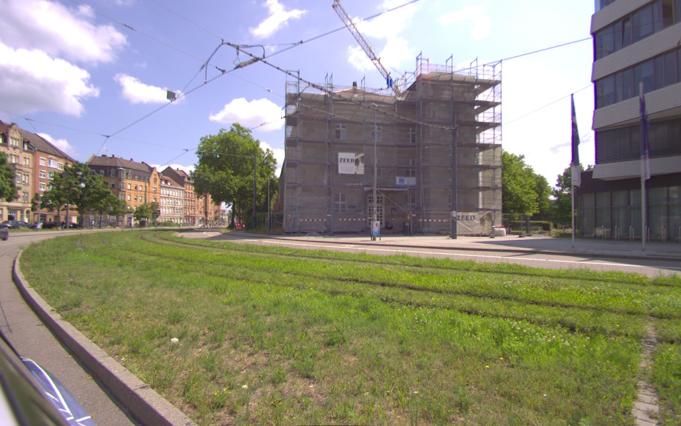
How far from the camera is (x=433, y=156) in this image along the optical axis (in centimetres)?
3415

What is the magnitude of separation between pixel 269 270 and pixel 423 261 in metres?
5.13

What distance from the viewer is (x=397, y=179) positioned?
33.3 m

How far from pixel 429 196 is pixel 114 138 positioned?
26.1m

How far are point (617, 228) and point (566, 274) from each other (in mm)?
25480

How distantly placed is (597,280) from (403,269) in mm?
4520

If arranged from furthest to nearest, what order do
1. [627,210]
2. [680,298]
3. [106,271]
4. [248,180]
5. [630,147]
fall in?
1. [248,180]
2. [627,210]
3. [630,147]
4. [106,271]
5. [680,298]

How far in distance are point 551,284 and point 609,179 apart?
25898 mm

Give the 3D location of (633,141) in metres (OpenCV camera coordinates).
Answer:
(21.35, -4.89, 25.32)

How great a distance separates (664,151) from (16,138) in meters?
97.6

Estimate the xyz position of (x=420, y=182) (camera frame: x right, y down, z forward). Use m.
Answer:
(8.53, -2.82, 35.28)

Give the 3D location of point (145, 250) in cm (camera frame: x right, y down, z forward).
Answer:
(-941, 186, 1760)

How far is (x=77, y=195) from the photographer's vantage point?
198 ft

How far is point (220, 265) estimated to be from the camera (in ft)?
37.4

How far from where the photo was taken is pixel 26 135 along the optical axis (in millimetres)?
79557

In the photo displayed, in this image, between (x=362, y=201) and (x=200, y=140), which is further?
(x=200, y=140)

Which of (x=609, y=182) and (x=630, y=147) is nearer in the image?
(x=630, y=147)

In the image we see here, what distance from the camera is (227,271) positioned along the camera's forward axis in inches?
388

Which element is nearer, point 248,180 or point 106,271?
point 106,271

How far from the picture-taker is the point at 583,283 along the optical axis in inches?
310

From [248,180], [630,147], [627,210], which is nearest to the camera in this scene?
[630,147]

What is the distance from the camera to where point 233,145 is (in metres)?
56.0

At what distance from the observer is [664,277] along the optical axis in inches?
336
